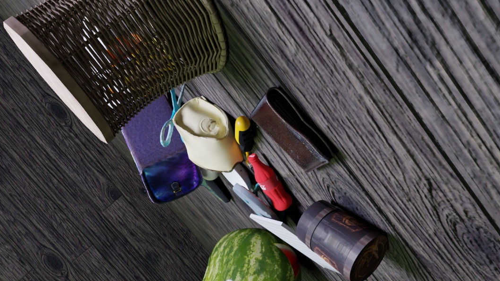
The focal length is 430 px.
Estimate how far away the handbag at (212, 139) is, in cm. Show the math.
Edge pixels: (191, 99), (224, 172)
Real size ≈ 14.8 cm
Size in the image = √((224 − 191)² + (172 − 99)²) = 80 px
Distance = focal length × real size / size in the image = 430 × 14.8 / 80 = 79.5 cm
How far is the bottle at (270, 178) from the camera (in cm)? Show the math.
Edge pixels: (250, 154), (287, 209)
Real size ≈ 11.7 cm
Size in the image = √((287 − 250)² + (209 − 154)²) = 66 px
Distance = focal length × real size / size in the image = 430 × 11.7 / 66 = 76.2 cm
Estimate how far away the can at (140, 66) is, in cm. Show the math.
Edge pixels: (107, 63), (180, 63)
Real size ≈ 12.9 cm
Size in the image = 180 − 107 = 73 px
Distance = focal length × real size / size in the image = 430 × 12.9 / 73 = 76.0 cm
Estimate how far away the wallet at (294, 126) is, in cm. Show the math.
Edge pixels: (261, 98), (327, 163)
Real size ≈ 12.4 cm
Size in the image = √((327 − 261)² + (163 − 98)²) = 93 px
Distance = focal length × real size / size in the image = 430 × 12.4 / 93 = 57.3 cm
